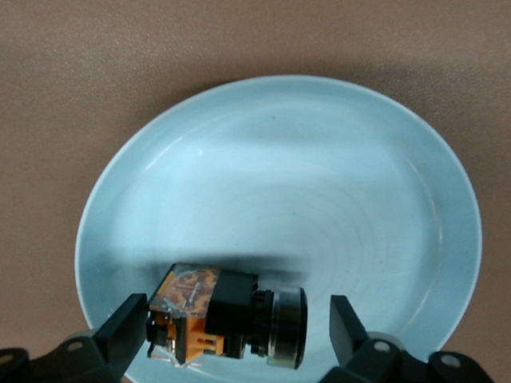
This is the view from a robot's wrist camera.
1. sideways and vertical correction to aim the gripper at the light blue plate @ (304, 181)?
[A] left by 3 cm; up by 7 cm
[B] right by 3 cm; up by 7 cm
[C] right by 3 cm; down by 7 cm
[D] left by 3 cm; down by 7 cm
[B] right by 3 cm; up by 7 cm
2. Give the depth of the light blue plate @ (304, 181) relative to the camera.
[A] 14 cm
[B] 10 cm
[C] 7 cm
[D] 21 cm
[A] 14 cm
